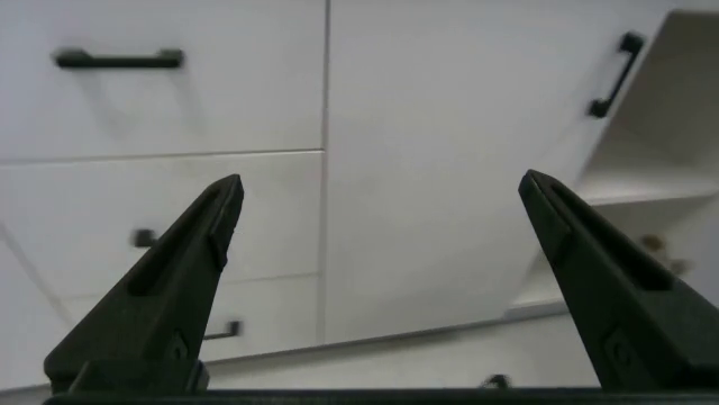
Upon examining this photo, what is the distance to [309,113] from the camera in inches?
16.06

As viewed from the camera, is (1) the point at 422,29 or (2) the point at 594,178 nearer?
(1) the point at 422,29

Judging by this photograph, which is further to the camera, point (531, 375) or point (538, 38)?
point (531, 375)

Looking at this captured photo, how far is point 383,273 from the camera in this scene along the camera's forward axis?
0.605 meters

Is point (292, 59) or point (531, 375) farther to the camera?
point (531, 375)

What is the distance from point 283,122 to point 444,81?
0.610 feet

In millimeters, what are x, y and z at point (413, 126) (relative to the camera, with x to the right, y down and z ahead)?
(66, -99, 444)

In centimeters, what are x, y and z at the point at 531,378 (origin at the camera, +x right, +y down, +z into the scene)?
(38.0, 37.1, 81.2)

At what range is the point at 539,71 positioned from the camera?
43.5 cm

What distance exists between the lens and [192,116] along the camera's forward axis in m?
0.388

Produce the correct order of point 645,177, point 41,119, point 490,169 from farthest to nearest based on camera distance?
point 645,177 > point 490,169 > point 41,119

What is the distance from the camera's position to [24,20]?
0.313 m

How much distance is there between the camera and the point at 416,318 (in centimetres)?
71.1

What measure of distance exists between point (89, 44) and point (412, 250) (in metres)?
0.466

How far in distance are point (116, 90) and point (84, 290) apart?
31.2cm

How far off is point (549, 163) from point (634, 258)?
49.7 centimetres

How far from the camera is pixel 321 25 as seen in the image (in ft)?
1.165

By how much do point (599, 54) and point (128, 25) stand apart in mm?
505

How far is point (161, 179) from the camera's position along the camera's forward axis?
427mm

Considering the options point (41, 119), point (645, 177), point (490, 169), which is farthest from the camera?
point (645, 177)

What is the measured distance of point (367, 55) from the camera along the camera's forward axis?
381 millimetres

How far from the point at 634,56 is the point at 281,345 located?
67.3 centimetres

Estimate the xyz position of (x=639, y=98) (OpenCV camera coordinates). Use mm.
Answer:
(627, -248, 823)
